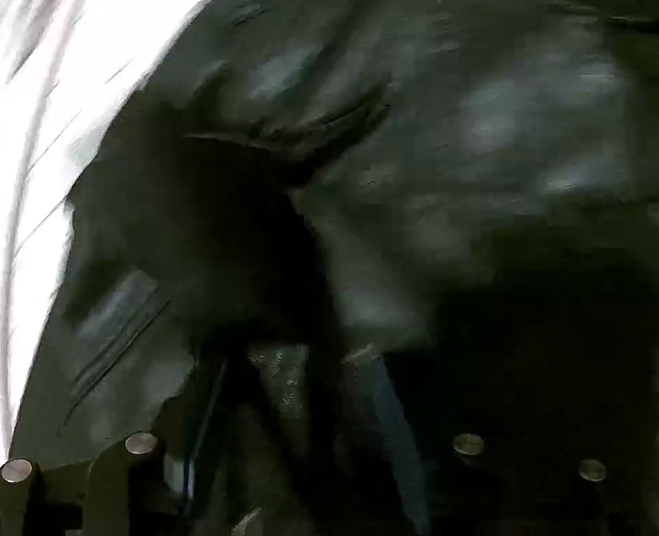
Q1. What is the distance between the camera and the jacket @ (477,115)? Roughly is fine. Say it as you would aloud.
A1. nine centimetres

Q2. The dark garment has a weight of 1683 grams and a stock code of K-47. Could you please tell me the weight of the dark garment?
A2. 1683 grams.

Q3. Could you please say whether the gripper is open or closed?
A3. The gripper appears to be open.

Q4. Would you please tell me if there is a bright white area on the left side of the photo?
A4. Yes, there is.

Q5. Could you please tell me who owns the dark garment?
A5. Sorry, the photo can't tell.

Q6. Give the depth of the point at (567,131) relative to the camera. Roughly is fine. Say it as you would aloud.
A6. eight centimetres

